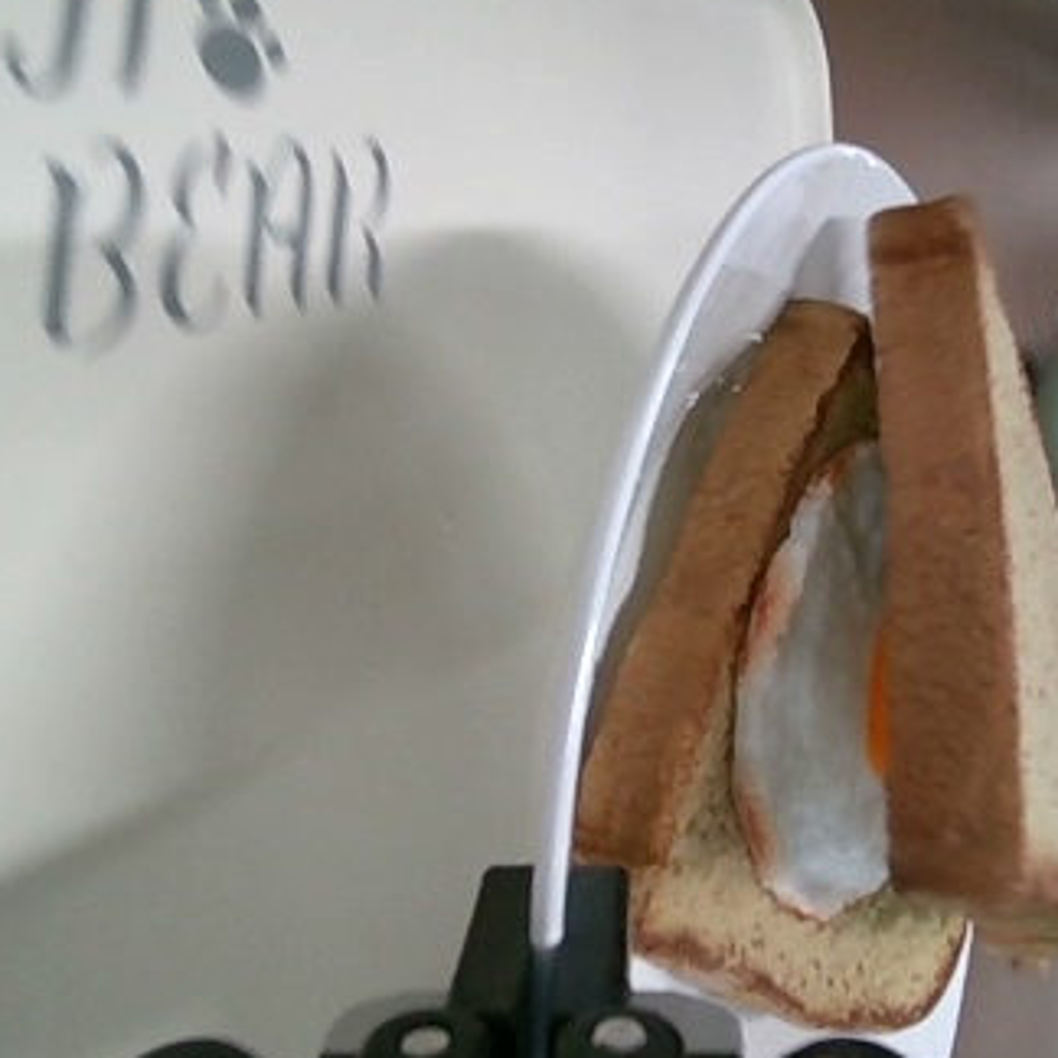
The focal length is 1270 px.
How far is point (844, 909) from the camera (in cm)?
20.5
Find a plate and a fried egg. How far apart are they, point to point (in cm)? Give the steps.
Plate: at (791, 236), depth ≈ 22.2 cm
Fried egg: at (811, 710), depth ≈ 19.1 cm
Gap across the image ≈ 7.7 cm
Depth gap = 22.2 - 19.1 = 3.1 cm
Total distance = sqrt(gap across the image^2 + depth gap^2) = sqrt(7.7^2 + 3.1^2) = 8.3 cm
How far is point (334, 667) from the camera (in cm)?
24.6
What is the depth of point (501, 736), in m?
0.294
